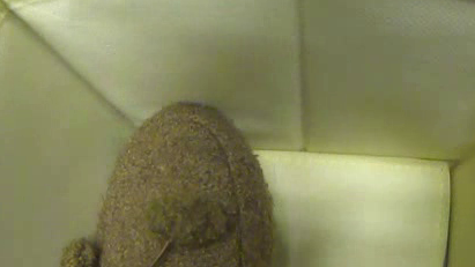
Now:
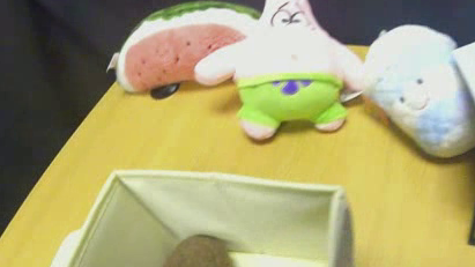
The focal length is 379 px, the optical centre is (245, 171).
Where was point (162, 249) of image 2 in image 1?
[124, 159]
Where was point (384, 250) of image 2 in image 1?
out of view
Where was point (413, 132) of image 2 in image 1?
out of view
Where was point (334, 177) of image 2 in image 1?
hidden
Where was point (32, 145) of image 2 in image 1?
out of view
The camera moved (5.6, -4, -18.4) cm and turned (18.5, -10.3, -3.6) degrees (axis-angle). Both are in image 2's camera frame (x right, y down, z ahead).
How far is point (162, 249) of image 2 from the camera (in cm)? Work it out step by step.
Same point in image 1: (124, 159)
Lens distortion: too large to triangulate
Depth ~ 37.1 cm
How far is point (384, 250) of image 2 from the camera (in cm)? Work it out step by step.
Same point in image 1: out of view, so can't triangulate
Depth ~ 36.6 cm
